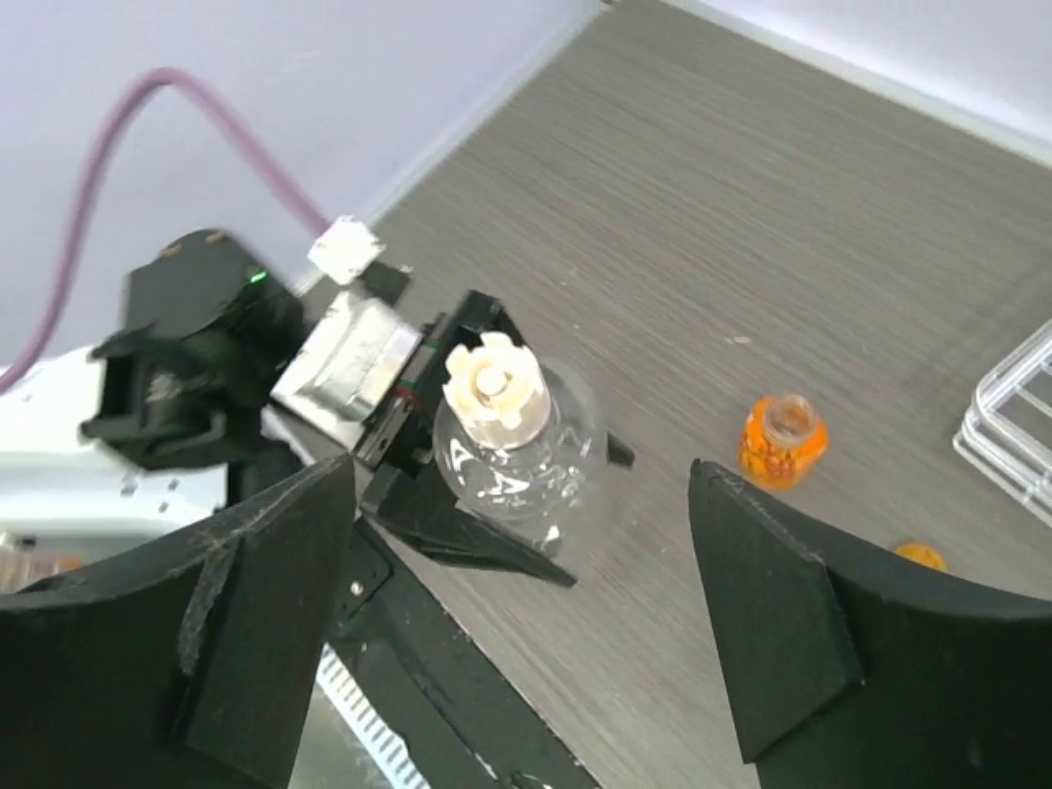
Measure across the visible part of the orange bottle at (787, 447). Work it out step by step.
Real span ≈ 6.4 cm
Edges: (749, 416), (811, 467)
Apparent span = √((811 − 749)² + (467 − 416)²) = 80 px
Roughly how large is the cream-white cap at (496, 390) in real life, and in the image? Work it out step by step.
Real span ≈ 3.5 cm
Edges: (475, 348), (524, 445)
Apparent span = √((524 − 475)² + (445 − 348)²) = 109 px
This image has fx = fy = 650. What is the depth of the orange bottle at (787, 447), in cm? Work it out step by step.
Depth = focal length × real span / apparent span = 650 × 6.4 / 80 = 52.0 cm
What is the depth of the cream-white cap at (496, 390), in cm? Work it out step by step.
Depth = focal length × real span / apparent span = 650 × 3.5 / 109 = 20.9 cm
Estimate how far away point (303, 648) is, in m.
0.119
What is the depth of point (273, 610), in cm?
10.5
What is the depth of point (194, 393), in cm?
32.5
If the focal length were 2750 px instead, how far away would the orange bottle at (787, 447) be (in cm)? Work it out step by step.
Depth = focal length × real span / apparent span = 2750 × 6.4 / 80 = 220.0 cm
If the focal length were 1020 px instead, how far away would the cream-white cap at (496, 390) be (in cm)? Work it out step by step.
Depth = focal length × real span / apparent span = 1020 × 3.5 / 109 = 32.8 cm
